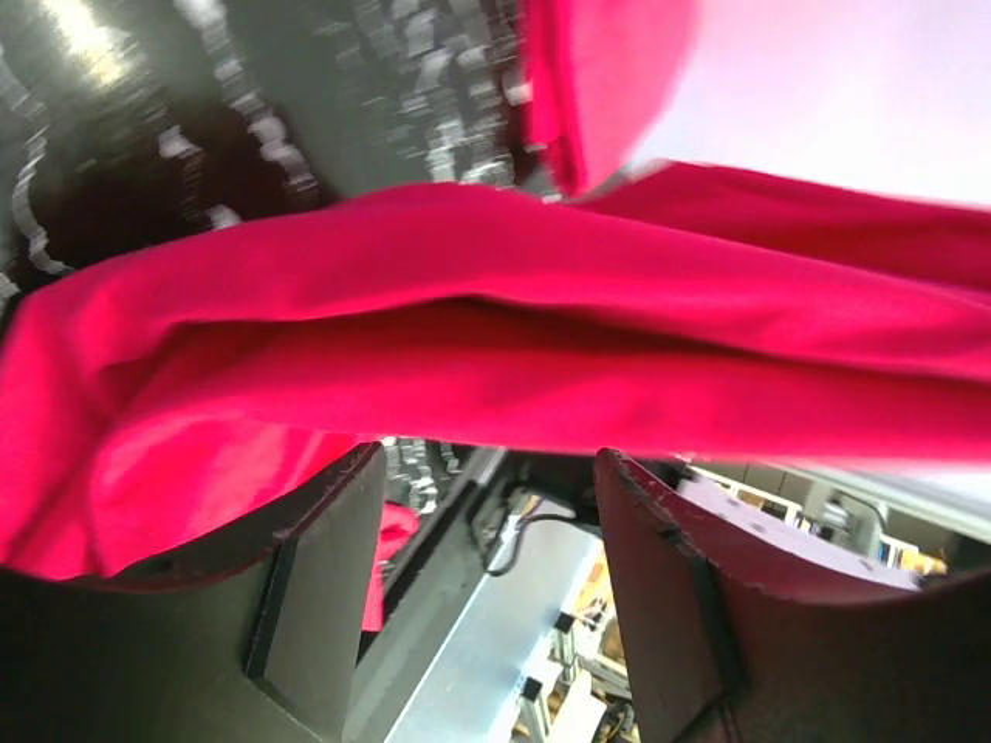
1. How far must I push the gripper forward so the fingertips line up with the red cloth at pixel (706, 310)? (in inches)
1.6 in.
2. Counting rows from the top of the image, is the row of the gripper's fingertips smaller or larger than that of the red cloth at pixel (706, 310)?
The row number is larger for the gripper's fingertips.
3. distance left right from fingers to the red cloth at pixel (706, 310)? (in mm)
About 60 mm to the right, I think.
